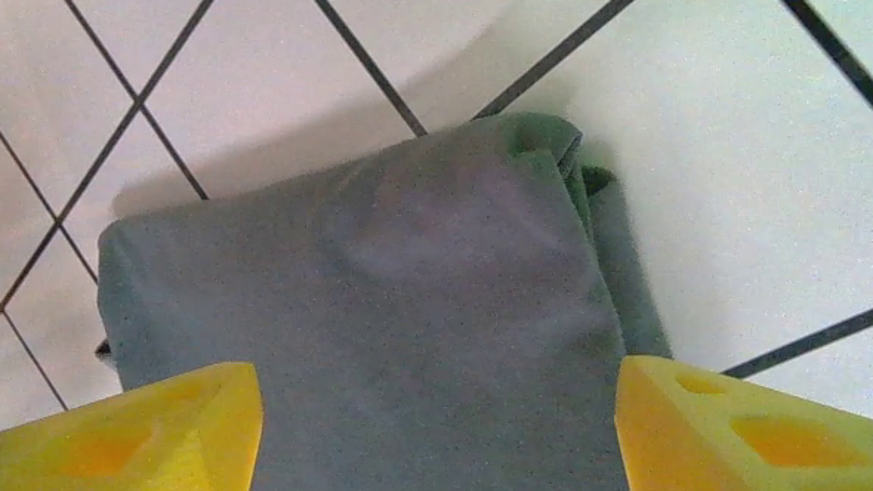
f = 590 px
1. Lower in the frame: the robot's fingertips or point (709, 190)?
the robot's fingertips
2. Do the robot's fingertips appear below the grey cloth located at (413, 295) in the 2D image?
yes
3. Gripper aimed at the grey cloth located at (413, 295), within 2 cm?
no
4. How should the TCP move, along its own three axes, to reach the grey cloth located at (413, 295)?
left 0.6 cm, down 4.0 cm, forward 7.5 cm
